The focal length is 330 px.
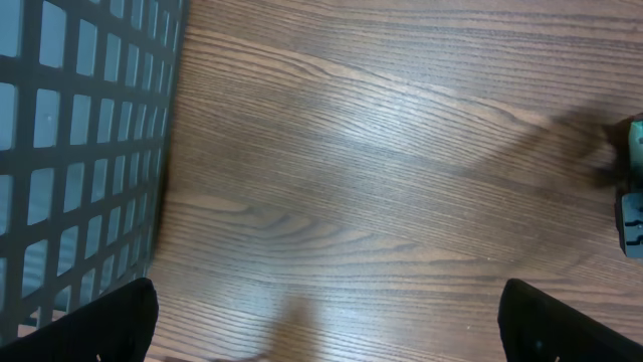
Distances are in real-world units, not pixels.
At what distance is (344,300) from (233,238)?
5.50 inches

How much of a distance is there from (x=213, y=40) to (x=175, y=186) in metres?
0.154

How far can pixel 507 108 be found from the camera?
0.333m

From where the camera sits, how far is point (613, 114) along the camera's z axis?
334mm

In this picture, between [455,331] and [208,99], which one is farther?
[455,331]

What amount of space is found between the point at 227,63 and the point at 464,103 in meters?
0.243

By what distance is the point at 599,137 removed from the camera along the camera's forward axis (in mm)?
338

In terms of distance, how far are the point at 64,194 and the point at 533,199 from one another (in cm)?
40.3

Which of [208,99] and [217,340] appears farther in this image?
[217,340]

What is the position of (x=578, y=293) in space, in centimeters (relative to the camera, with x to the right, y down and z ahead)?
(28.8, 12.5, 36.4)

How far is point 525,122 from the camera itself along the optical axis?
13.18 inches

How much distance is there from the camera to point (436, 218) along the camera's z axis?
0.350 metres

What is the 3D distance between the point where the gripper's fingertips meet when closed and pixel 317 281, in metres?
0.276

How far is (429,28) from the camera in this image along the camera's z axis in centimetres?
32.1

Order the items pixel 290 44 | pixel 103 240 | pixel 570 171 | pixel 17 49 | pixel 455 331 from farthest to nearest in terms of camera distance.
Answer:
pixel 455 331
pixel 570 171
pixel 290 44
pixel 103 240
pixel 17 49

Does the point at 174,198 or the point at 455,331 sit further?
the point at 455,331

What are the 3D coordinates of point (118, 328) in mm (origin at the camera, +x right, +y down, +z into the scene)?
(-50, 36, 79)

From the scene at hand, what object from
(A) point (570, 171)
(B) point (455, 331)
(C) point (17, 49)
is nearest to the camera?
(C) point (17, 49)

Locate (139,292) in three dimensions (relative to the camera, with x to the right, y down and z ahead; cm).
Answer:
(-5.0, 3.0, 8.7)

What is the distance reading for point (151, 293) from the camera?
9.4cm

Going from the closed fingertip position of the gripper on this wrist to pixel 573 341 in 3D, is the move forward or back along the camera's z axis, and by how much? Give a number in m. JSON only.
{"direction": "back", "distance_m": 0.032}

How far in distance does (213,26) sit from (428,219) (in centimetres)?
29.5

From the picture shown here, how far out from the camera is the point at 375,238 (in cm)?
35.3

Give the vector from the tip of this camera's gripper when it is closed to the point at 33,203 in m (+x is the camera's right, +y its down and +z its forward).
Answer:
(-0.133, -0.024, 0.054)

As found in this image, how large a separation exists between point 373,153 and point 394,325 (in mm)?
197

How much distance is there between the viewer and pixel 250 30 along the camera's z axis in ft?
1.049

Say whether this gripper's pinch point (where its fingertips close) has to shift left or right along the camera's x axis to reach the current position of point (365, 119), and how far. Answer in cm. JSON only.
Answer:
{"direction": "right", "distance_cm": 4.4}
